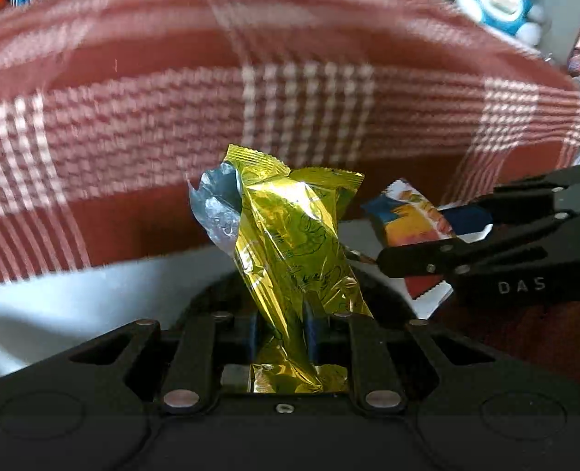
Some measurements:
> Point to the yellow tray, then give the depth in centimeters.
I can't answer that: there isn't a yellow tray in the photo.
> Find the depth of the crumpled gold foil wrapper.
It's roughly 13.1 cm from the lens.
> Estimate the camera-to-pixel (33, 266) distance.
Roughly 22.1 cm from the viewpoint.
